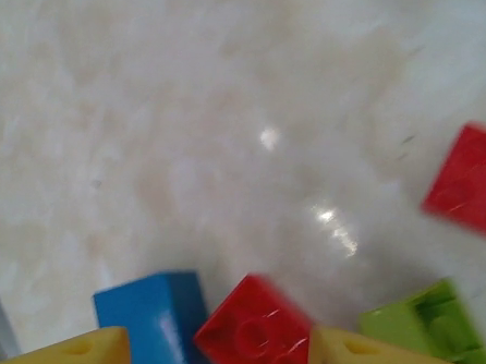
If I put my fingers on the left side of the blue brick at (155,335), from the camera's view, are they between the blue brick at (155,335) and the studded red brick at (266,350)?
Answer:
no
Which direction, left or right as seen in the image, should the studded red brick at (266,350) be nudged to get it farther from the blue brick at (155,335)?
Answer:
right
